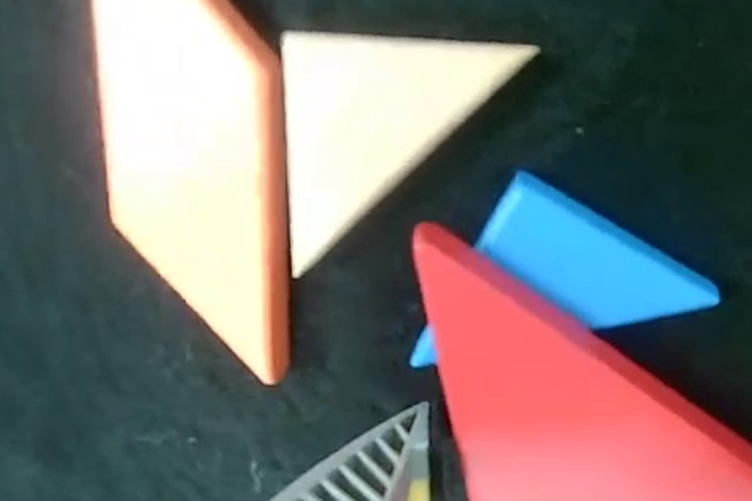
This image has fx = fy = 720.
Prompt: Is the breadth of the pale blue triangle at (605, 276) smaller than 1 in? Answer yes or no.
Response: Yes

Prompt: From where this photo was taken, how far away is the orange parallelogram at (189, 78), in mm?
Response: 102 mm

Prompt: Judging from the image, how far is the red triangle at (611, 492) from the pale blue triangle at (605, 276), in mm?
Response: 35 mm

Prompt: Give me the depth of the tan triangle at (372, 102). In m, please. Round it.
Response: 0.10 m

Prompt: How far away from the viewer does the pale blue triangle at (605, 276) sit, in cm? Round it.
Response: 11 cm

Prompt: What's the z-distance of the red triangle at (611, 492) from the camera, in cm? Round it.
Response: 11 cm

